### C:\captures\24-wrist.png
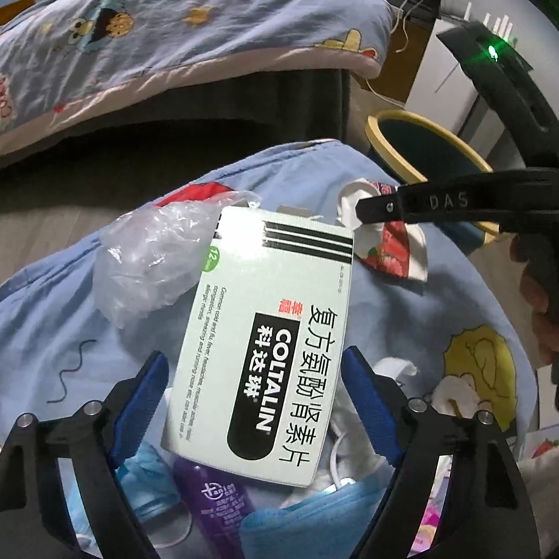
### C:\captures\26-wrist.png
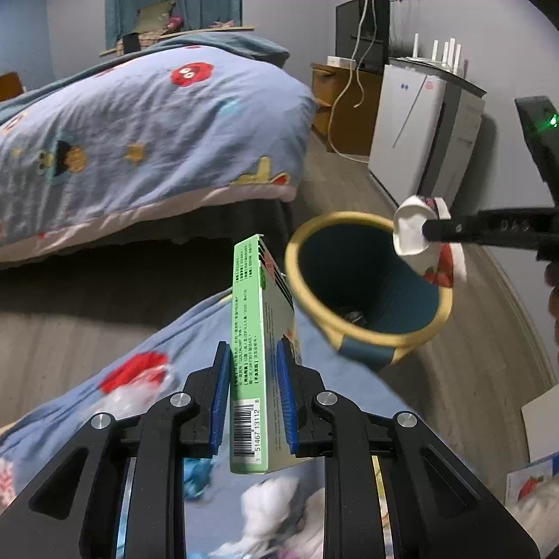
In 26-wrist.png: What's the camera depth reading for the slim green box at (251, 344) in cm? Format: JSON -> {"result_cm": 11.8}
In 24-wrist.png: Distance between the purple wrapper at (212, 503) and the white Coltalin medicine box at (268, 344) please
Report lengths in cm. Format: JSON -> {"result_cm": 8.8}
